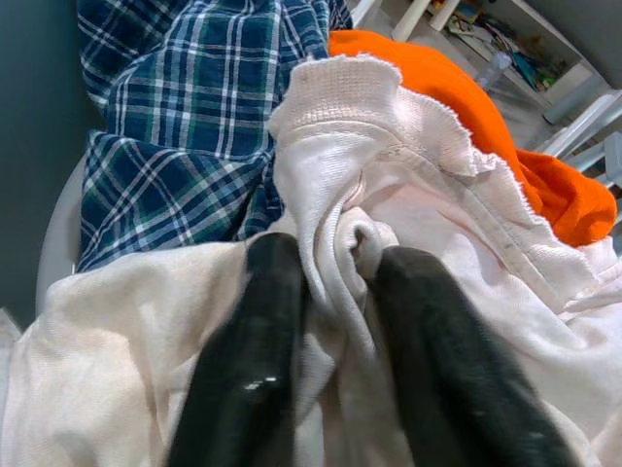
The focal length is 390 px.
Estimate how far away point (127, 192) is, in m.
0.140
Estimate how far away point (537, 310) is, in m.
0.111
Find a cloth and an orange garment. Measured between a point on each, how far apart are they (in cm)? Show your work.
Cloth: pixel (187, 77), depth: about 14.1 cm
Orange garment: pixel (575, 203), depth: about 19.2 cm
Offset in the image plane: about 18.2 cm
Depth offset = 19.2 - 14.1 = 5.1 cm
Straight-line distance = sqrt(offset in the image plane^2 + depth offset^2) = sqrt(18.2^2 + 5.1^2) = 18.9 cm
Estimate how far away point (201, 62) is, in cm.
14.0
